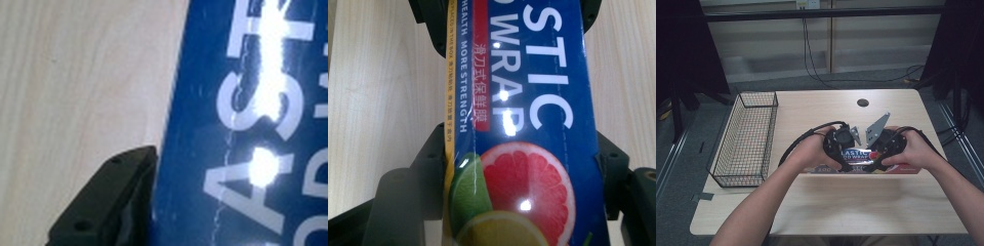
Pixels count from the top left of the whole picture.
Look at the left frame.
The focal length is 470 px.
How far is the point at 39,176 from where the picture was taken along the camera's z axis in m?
0.224

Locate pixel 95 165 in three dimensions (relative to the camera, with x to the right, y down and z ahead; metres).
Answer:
(-0.030, 0.020, 0.220)

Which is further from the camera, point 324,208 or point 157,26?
point 157,26

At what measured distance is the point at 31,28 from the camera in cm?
23.8

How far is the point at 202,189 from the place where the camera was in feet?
0.223

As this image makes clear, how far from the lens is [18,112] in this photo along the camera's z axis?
231 mm

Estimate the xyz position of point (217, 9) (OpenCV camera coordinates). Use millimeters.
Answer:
(8, -17, 70)

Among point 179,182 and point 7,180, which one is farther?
point 7,180

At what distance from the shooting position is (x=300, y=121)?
2.51 inches

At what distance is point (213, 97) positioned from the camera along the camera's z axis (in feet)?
0.226

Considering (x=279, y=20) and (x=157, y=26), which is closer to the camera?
(x=279, y=20)

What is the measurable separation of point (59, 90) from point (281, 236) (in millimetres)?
181

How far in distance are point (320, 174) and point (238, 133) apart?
0.043 ft

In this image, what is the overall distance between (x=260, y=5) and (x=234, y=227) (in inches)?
1.29

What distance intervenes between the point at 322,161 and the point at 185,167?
0.066 feet

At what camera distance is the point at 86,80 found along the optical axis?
228 mm

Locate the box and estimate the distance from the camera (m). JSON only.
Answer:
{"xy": [300, 86], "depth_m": 0.064}

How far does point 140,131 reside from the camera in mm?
220
